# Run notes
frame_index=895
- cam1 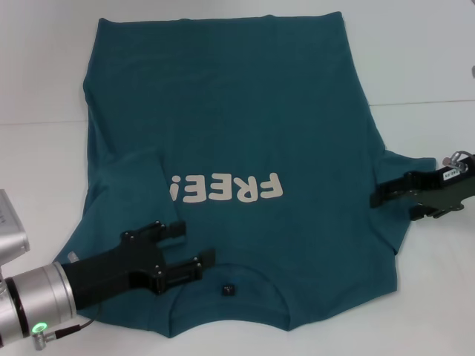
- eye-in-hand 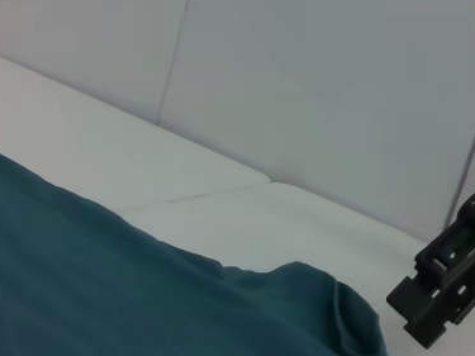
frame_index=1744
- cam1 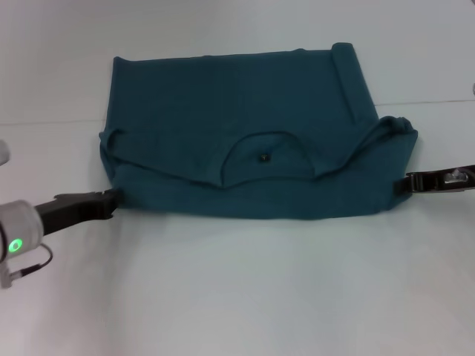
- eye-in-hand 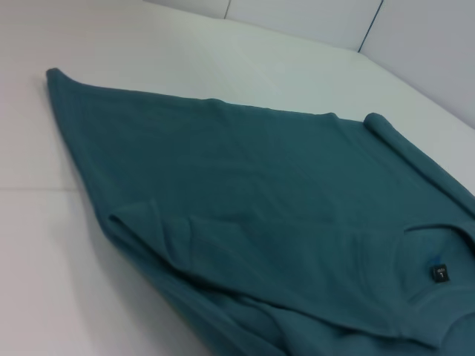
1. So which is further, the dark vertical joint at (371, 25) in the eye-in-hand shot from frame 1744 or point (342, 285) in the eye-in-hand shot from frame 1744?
the dark vertical joint at (371, 25) in the eye-in-hand shot from frame 1744
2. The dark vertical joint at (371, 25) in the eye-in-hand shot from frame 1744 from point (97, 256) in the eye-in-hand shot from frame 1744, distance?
~1019mm
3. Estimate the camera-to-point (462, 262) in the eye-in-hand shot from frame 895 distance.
~483mm
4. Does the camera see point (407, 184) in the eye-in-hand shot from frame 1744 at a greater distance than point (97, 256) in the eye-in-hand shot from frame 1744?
yes
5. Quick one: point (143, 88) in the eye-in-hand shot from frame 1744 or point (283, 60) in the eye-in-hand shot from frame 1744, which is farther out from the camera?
point (283, 60) in the eye-in-hand shot from frame 1744
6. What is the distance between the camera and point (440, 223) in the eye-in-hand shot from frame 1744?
~478mm
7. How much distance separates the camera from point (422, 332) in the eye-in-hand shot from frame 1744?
~320mm
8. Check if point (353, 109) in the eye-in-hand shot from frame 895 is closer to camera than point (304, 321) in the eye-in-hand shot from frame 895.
no
